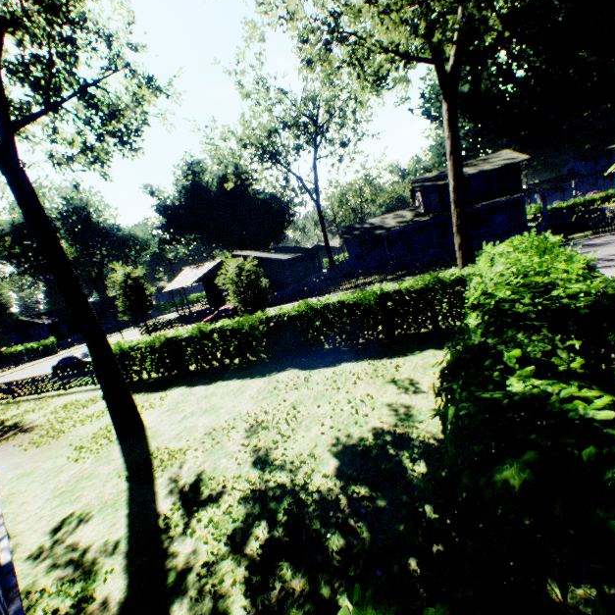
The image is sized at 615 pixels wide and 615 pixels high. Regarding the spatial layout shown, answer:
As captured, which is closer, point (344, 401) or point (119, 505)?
point (119, 505)

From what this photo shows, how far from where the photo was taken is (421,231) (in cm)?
3794

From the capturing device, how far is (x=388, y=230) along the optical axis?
1362 inches

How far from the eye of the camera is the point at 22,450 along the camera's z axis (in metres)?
11.5

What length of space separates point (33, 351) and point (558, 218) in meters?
69.5

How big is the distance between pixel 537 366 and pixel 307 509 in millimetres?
4460

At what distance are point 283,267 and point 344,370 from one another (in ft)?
90.2

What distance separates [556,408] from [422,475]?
4.69 feet

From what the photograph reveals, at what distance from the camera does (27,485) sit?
8.84 metres

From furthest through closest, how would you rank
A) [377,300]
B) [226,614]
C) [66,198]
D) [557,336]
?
[66,198]
[377,300]
[226,614]
[557,336]

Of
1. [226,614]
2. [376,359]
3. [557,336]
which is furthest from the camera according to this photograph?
[376,359]

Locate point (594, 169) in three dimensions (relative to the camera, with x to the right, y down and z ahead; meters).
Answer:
(69.24, -33.27, 75.70)

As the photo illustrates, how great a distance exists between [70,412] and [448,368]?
17662 mm

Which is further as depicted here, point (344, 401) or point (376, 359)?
point (376, 359)

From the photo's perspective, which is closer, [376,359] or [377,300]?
[376,359]

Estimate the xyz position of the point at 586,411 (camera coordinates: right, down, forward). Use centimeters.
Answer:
(171, 64, 192)

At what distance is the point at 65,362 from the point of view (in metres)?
23.2

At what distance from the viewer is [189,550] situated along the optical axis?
5.18m

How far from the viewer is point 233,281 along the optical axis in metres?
17.4

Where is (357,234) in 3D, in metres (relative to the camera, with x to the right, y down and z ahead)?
(6.41, -9.28, 40.29)

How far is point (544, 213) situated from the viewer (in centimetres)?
3009

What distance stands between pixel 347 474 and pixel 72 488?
7.25 meters

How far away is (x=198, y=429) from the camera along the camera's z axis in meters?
9.48
